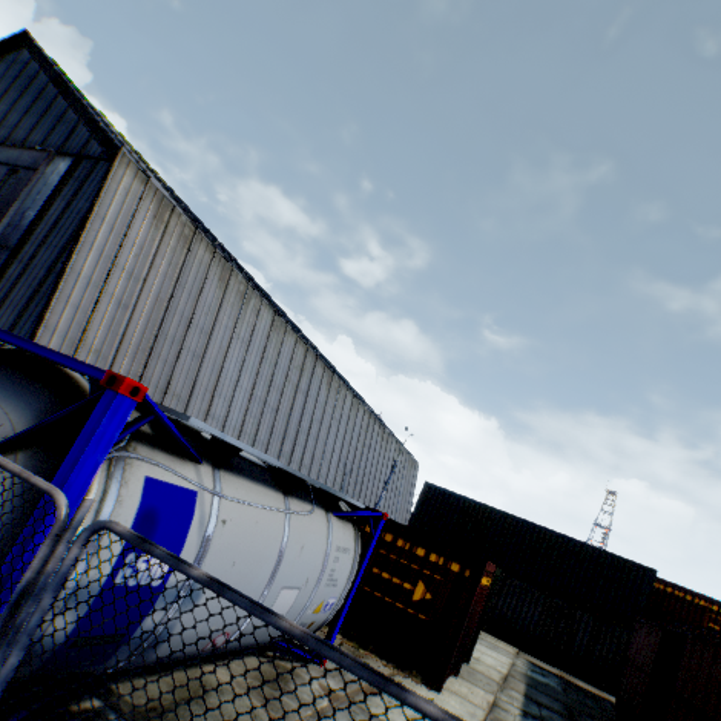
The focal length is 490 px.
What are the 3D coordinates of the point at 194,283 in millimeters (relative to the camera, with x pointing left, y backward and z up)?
(7424, -23256, 3304)

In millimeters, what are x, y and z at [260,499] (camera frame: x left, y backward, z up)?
(1253, -6145, -1789)

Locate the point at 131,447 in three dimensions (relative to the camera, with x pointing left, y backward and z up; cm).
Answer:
(199, -439, -79)

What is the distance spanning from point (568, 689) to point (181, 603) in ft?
59.8

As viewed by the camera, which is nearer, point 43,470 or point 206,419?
point 43,470

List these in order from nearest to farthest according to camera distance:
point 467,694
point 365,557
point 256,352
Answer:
point 365,557 → point 467,694 → point 256,352

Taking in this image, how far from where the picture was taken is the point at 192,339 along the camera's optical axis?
2322cm

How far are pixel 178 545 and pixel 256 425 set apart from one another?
929 inches

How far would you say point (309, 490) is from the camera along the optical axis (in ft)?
26.2

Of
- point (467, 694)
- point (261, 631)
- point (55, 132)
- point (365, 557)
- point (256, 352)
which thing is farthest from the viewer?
point (256, 352)

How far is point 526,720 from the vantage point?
10548 millimetres

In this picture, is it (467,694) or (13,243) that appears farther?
(13,243)

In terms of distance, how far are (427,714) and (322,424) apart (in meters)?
33.8

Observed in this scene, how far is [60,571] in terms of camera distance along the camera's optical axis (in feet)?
9.37

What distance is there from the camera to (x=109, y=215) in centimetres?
1927

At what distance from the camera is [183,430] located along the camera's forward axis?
18.0 ft

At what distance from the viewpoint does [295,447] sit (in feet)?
104

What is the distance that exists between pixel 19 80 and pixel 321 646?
104 feet

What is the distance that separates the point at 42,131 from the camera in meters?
23.0

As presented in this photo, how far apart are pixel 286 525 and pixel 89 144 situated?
2043 centimetres

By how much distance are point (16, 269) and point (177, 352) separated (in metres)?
6.19

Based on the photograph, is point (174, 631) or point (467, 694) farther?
point (467, 694)

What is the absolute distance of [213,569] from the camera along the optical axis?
5.31 meters
